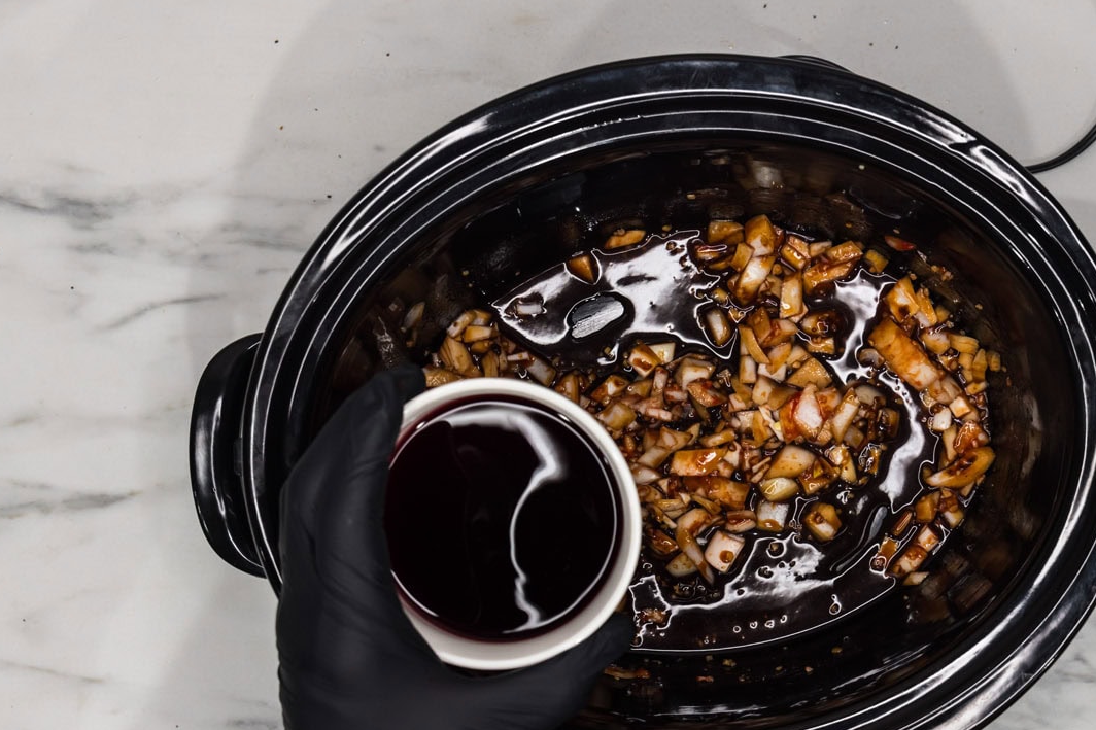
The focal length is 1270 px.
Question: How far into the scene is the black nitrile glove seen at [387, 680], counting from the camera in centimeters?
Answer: 46.0 centimetres.

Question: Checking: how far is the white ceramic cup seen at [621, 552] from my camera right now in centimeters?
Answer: 45.6 centimetres.

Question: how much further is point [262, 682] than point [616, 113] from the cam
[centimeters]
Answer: 13.0 centimetres.

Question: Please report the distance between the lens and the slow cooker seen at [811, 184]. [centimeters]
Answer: 53.1 centimetres.

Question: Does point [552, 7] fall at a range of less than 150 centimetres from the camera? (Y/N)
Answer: Y.

